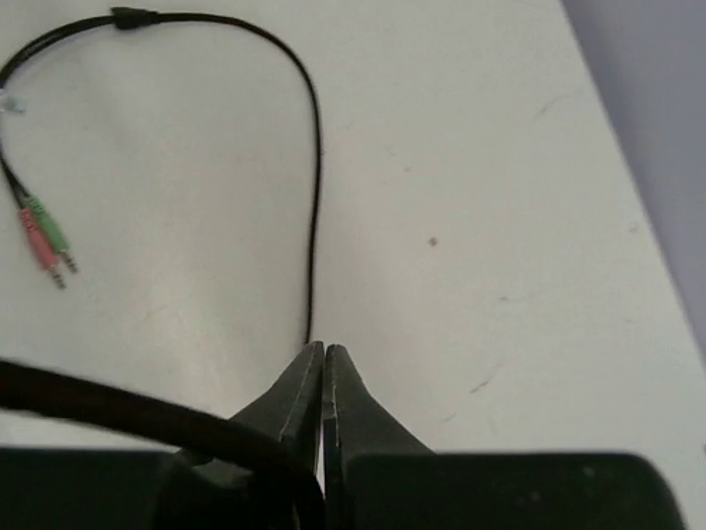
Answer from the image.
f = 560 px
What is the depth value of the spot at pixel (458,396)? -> approximately 38.0 cm
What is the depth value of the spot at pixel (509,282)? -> approximately 41.0 cm
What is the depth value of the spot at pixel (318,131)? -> approximately 38.0 cm
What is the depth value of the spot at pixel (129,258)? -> approximately 32.5 cm
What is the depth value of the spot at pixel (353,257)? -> approximately 37.2 cm
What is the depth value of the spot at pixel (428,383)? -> approximately 37.4 cm
